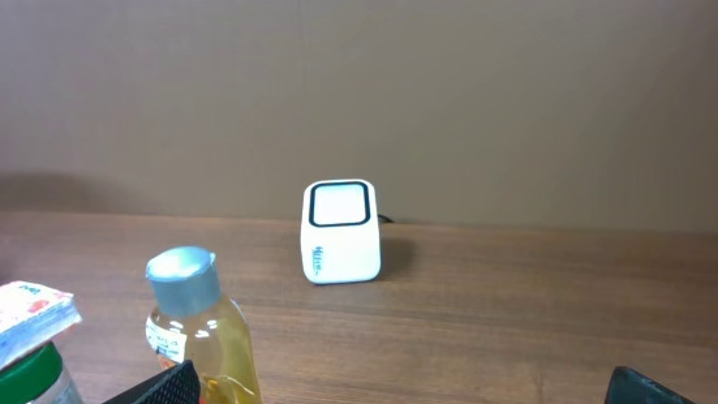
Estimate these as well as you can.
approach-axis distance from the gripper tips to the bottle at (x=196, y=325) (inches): 3.8
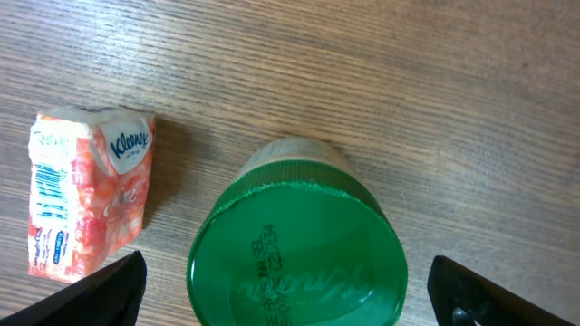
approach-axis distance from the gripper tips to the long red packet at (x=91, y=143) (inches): 1.3
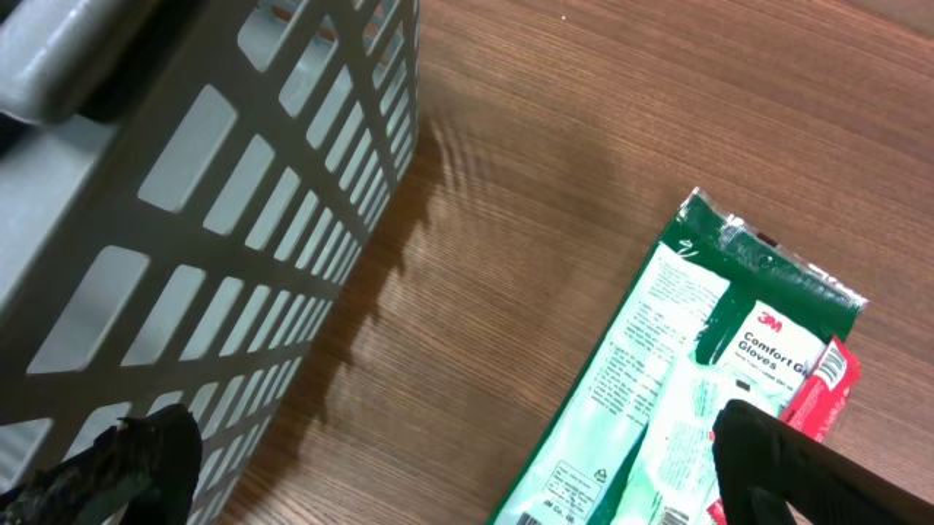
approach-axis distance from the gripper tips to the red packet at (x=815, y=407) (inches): 6.0
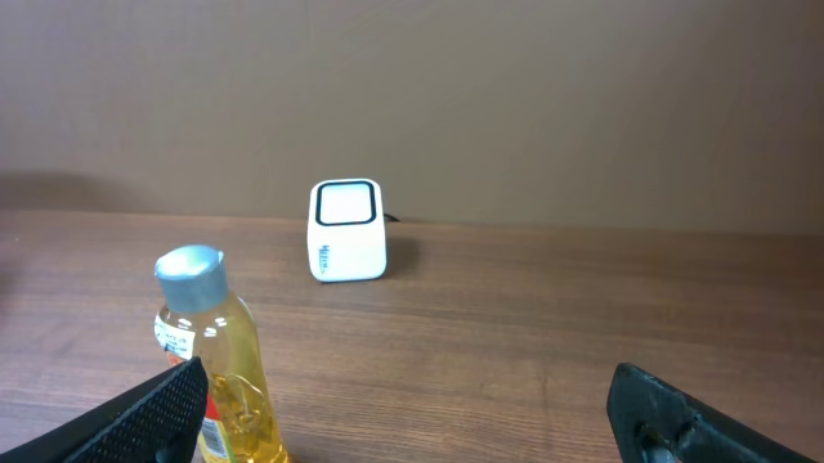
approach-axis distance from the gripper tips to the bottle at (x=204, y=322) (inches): 3.8
